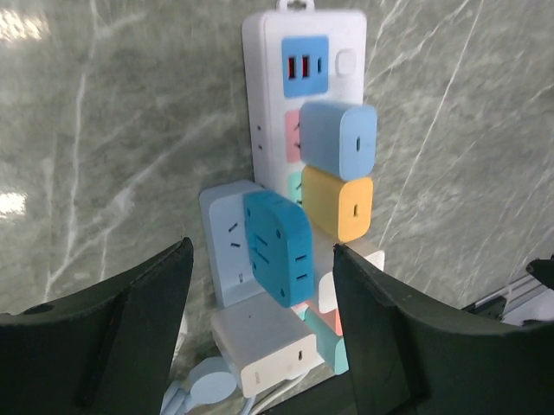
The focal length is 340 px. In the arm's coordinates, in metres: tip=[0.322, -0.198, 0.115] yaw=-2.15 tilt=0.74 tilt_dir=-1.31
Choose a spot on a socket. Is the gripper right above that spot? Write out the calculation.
Socket: pixel (222, 207)
Going straight down, the gripper lands at: (190, 189)
Error right in the picture ≈ 0.012 m
Error up in the picture ≈ -0.007 m
Picture right, in the arm's axes = (cos(yaw), sin(yaw)) = (cos(-2.15), sin(-2.15)) = (-0.547, -0.837)
Picture up, in the arm's axes = (-sin(yaw), cos(yaw)) = (0.837, -0.547)
Move = error right × picture right + error up × picture up = 0.012 × (-0.547, -0.837) + (-0.007) × (0.837, -0.547) = (-0.012, -0.006) m
New position = tip + move = (0.322, -0.198) + (-0.012, -0.006) = (0.310, -0.204) m
Length of the move = √((-0.012)² + (-0.006)²) = 0.013 m
Lined up (within 0.02 m)? 0.013 < 0.02, so yes
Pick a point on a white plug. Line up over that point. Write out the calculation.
White plug: pixel (266, 345)
Going straight down, the gripper lands at: (190, 189)
Error right in the picture ≈ 0.019 m
Error up in the picture ≈ -0.087 m
Picture right, in the arm's axes = (cos(yaw), sin(yaw)) = (cos(-2.15), sin(-2.15)) = (-0.547, -0.837)
Picture up, in the arm's axes = (-sin(yaw), cos(yaw)) = (0.837, -0.547)
Move = error right × picture right + error up × picture up = 0.019 × (-0.547, -0.837) + (-0.087) × (0.837, -0.547) = (-0.083, 0.032) m
New position = tip + move = (0.322, -0.198) + (-0.083, 0.032) = (0.239, -0.166) m
Length of the move = √((-0.083)² + 0.032²) = 0.089 m
Lined up to begin with (within 0.02 m)? 0.089 ≥ 0.02, so no
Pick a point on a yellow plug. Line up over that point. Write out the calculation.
Yellow plug: pixel (338, 205)
Going straight down, the gripper lands at: (190, 189)
Error right in the picture ≈ 0.069 m
Error up in the picture ≈ -0.001 m
Picture right, in the arm's axes = (cos(yaw), sin(yaw)) = (cos(-2.15), sin(-2.15)) = (-0.547, -0.837)
Picture up, in the arm's axes = (-sin(yaw), cos(yaw)) = (0.837, -0.547)
Move = error right × picture right + error up × picture up = 0.069 × (-0.547, -0.837) + (-0.001) × (0.837, -0.547) = (-0.039, -0.057) m
New position = tip + move = (0.322, -0.198) + (-0.039, -0.057) = (0.283, -0.255) m
Length of the move = √((-0.039)² + (-0.057)²) = 0.069 m
Lined up to begin with (within 0.02 m)? 0.069 ≥ 0.02, so no
